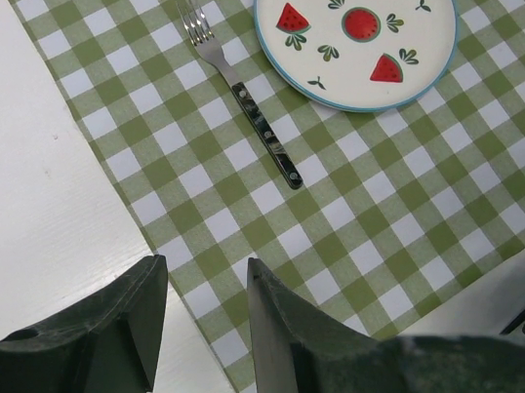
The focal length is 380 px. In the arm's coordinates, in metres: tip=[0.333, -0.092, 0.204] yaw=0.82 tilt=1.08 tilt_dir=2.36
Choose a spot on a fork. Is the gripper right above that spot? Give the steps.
Fork: at (242, 91)
Spot straight below the gripper: (201, 279)
Offset right in the picture ≈ 0.036 m
Offset up in the picture ≈ 0.178 m
Picture right, in the arm's axes = (cos(yaw), sin(yaw)) = (cos(0.82), sin(0.82)) = (0.682, 0.731)
Picture up, in the arm's axes = (-sin(yaw), cos(yaw)) = (-0.731, 0.682)
Move = offset right × picture right + offset up × picture up = 0.036 × (0.682, 0.731) + 0.178 × (-0.731, 0.682) = (-0.106, 0.148) m
Target = tip + move = (0.333, -0.092) + (-0.106, 0.148) = (0.227, 0.056) m
Length of the move = √((-0.106)² + 0.148²) = 0.182 m
Lined up (within 0.02 m)? 0.182 ≥ 0.02, so no
